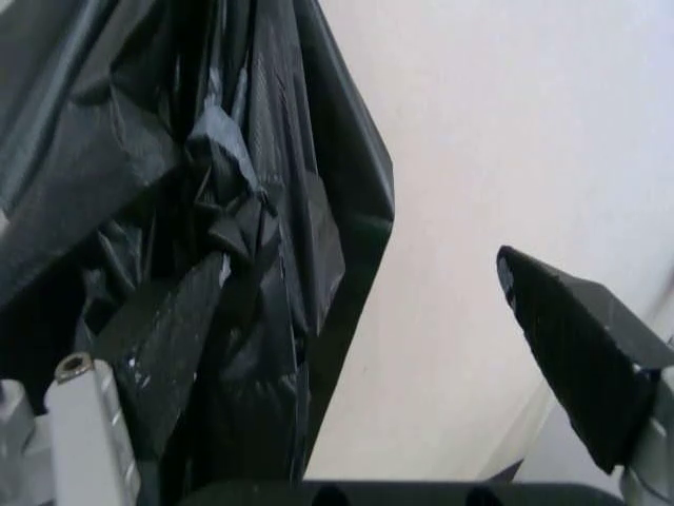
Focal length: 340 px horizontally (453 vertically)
Operator: Point (524,39) is how far from the camera?
A) 88.7 cm
B) 141.1 cm
C) 55.7 cm
D) 35.0 cm
Robot: D) 35.0 cm
Operator: Point (62,36) is how far from the camera?
A) 12.1 cm
B) 19.4 cm
Robot: A) 12.1 cm
Operator: Point (409,109) is how far from the camera?
A) 65.8 cm
B) 31.4 cm
Robot: B) 31.4 cm
Operator: Point (360,236) is how far from the camera?
A) 24.8 cm
B) 93.3 cm
C) 181.0 cm
D) 48.0 cm
Robot: A) 24.8 cm
Operator: Point (370,393) is how far from the camera?
A) 46.8 cm
B) 10.2 cm
C) 21.8 cm
D) 100.6 cm
Robot: A) 46.8 cm
Operator: Point (655,168) is how far from the camera?
A) 101.1 cm
B) 63.5 cm
C) 161.0 cm
D) 256.4 cm
Robot: B) 63.5 cm
Operator: What's the depth to point (591,174)?
A) 53.3 cm
B) 110.3 cm
Robot: A) 53.3 cm
